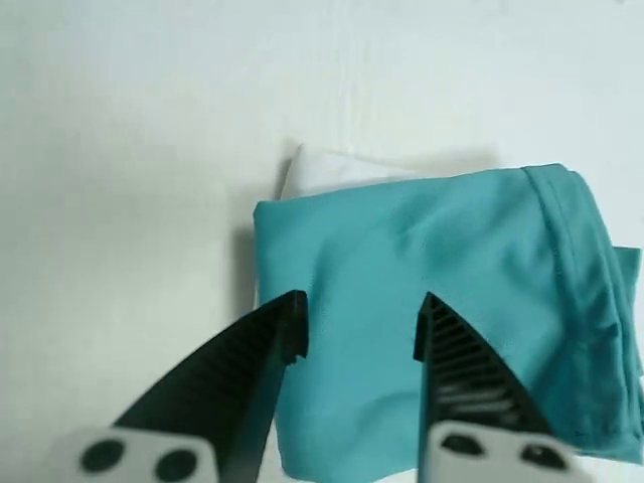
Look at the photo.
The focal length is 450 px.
The image puts the white shirt @ 328,173 at a depth of 9.1 inches.
The segment joining point 287,57 and the teal shirt @ 474,262 has a length of 5.8 inches.
The real-world distance between point 104,100 and the white shirt @ 328,173 is approximately 4.7 inches.
The image puts the teal shirt @ 474,262 at a depth of 8.4 inches.
Relative to the camera, point 287,57 is deeper than point 345,419 by 2.5 inches.
